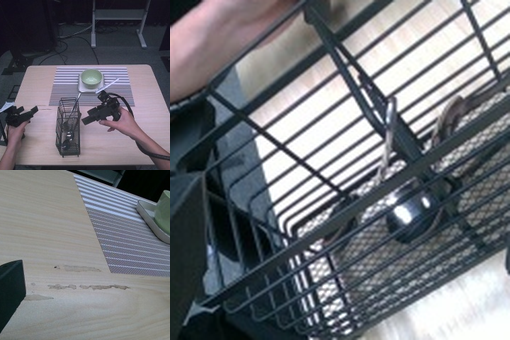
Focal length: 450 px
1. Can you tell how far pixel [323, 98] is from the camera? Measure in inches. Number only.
14.6
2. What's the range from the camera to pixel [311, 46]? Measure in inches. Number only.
16.0
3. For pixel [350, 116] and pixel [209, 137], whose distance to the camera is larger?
pixel [350, 116]
